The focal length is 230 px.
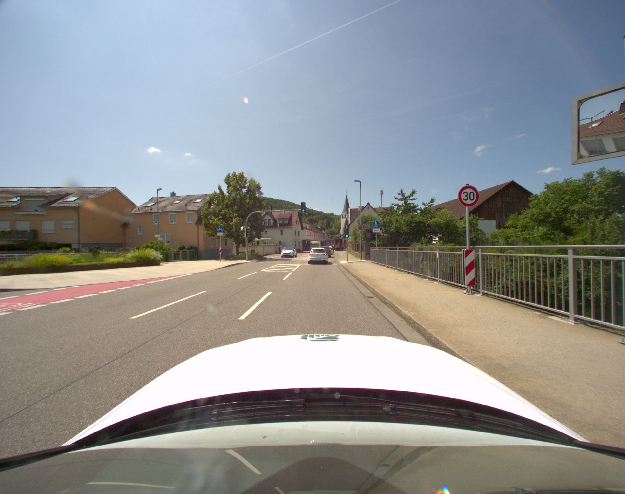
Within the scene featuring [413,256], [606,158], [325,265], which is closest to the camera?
[606,158]

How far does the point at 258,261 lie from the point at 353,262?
9.67 m

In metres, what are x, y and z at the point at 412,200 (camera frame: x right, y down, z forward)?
(10.00, -4.70, 24.45)

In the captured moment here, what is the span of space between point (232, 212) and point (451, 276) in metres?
27.8

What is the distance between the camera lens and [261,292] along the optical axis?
25.9ft

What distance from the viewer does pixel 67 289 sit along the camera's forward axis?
8753mm

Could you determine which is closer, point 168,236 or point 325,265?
point 325,265

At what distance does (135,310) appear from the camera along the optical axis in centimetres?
573

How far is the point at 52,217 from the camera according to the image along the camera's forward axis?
94.3 feet

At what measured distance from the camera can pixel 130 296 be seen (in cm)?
730

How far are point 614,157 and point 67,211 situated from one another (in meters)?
43.3

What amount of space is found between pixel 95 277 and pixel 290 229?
2037 inches

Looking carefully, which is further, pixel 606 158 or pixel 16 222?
pixel 16 222

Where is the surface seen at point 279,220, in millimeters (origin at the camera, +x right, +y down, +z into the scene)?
(-10236, -6649, 63764)

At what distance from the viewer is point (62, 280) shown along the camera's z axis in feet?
34.5

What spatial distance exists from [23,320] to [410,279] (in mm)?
11081

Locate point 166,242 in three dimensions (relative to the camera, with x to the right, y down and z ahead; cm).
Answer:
(-2100, -50, 3269)

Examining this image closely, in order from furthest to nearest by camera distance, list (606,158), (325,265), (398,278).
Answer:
(325,265) > (398,278) > (606,158)

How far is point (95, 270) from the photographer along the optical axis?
1383 cm

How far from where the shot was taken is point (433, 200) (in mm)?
24629

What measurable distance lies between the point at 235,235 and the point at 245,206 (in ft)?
13.0

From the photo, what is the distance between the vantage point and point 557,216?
738 inches

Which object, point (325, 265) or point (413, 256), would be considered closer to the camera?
point (413, 256)
